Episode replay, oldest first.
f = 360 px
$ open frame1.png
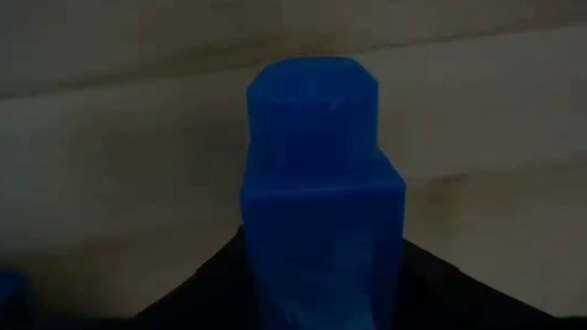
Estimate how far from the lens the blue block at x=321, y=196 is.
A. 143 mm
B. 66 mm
B. 66 mm
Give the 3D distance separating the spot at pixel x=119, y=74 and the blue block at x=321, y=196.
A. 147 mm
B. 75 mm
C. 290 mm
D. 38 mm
B. 75 mm
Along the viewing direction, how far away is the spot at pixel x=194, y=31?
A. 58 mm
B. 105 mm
B. 105 mm
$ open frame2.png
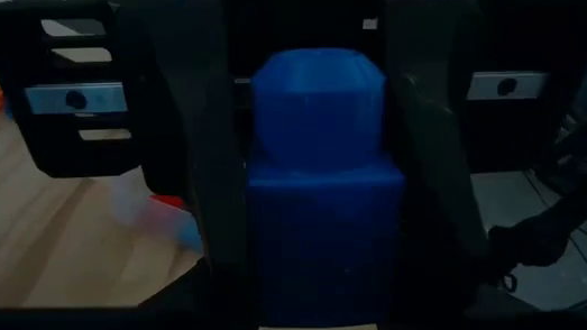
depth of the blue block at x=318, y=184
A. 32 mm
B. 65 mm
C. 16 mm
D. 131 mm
B. 65 mm
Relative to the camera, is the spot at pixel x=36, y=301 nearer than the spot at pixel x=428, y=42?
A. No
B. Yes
A. No
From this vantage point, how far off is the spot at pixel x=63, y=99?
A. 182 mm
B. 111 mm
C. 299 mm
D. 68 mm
B. 111 mm
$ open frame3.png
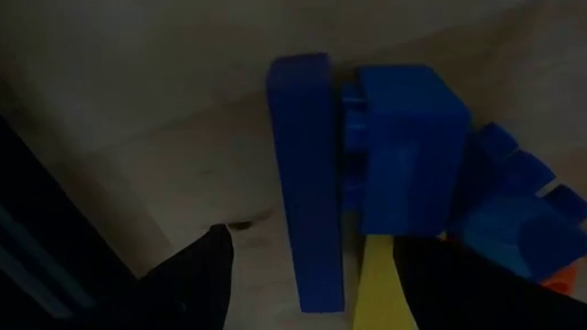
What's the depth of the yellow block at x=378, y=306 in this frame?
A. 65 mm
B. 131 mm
B. 131 mm
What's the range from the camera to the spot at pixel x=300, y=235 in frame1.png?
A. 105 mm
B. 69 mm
B. 69 mm
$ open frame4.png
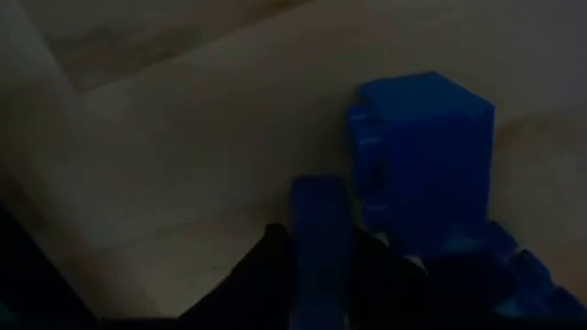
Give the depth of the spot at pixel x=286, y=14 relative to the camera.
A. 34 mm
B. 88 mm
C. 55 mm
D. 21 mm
B. 88 mm
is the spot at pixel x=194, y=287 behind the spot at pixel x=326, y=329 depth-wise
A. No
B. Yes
B. Yes
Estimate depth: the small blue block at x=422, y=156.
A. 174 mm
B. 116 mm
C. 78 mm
C. 78 mm
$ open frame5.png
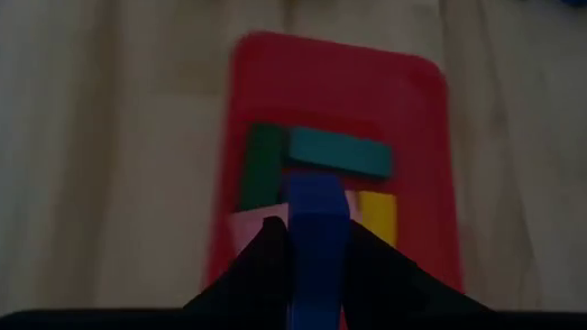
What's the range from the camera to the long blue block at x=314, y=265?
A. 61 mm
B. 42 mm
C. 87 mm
C. 87 mm
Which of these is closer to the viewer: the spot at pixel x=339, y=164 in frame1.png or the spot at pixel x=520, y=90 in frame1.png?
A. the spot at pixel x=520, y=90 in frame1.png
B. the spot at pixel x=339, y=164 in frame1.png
B. the spot at pixel x=339, y=164 in frame1.png
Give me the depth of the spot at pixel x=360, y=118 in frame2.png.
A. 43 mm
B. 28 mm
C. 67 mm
C. 67 mm
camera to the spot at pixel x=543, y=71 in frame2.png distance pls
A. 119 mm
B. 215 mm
A. 119 mm
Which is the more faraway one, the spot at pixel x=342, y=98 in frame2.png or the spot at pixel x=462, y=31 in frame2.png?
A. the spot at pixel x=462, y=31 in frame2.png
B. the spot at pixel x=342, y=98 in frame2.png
A. the spot at pixel x=462, y=31 in frame2.png
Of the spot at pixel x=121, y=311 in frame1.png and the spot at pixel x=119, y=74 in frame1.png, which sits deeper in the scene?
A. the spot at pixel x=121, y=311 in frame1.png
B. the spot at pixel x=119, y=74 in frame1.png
A. the spot at pixel x=121, y=311 in frame1.png
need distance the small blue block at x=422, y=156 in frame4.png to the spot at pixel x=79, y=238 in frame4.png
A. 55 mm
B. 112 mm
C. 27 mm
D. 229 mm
B. 112 mm
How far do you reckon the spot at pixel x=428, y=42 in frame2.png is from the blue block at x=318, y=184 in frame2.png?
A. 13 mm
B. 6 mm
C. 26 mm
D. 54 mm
D. 54 mm
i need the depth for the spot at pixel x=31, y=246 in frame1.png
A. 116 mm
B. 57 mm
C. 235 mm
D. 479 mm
A. 116 mm
